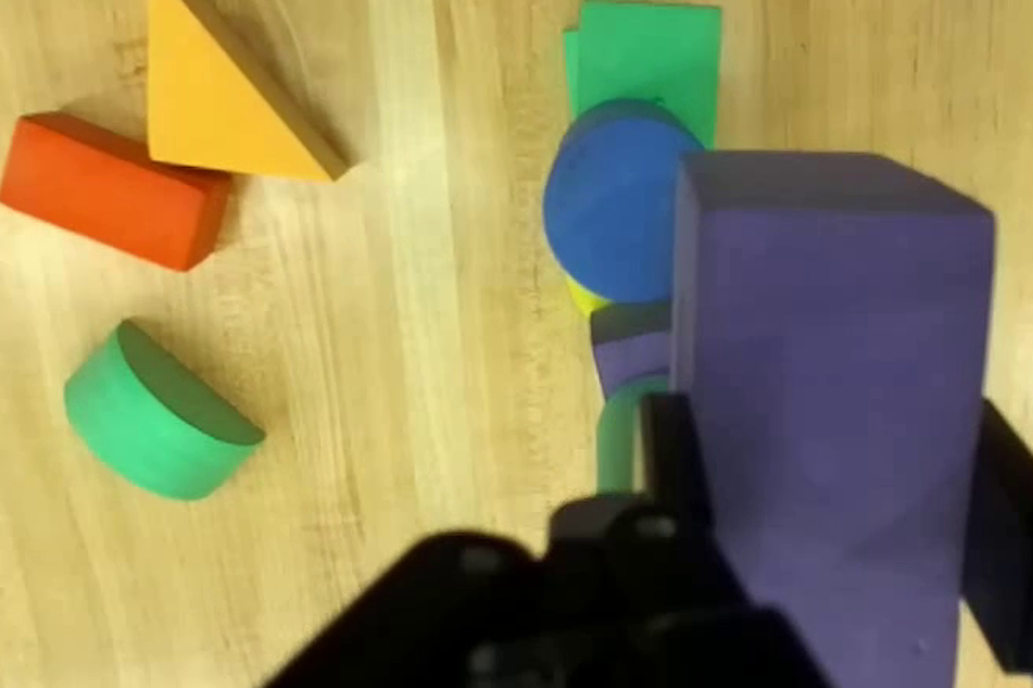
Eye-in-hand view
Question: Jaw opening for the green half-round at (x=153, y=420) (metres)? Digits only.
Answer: 0.053

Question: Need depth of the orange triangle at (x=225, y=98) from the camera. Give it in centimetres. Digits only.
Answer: 44.8

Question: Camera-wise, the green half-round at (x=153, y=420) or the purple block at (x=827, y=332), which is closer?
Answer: purple block

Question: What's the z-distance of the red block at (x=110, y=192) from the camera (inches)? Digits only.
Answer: 17.8

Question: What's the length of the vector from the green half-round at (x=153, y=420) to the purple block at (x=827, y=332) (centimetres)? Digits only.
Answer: 39.3

